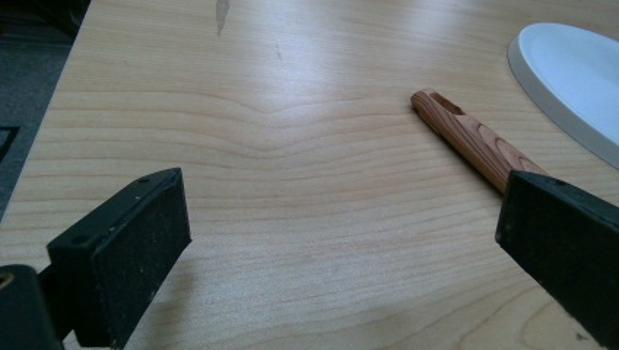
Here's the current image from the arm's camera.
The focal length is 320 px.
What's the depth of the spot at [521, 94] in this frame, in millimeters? Somewhere near 230mm.
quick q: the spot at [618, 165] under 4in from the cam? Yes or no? no
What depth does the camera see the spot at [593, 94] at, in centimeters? Looks like 23.3cm.
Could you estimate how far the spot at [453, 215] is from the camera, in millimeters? Close to 145mm.
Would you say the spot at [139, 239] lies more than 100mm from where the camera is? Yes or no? no
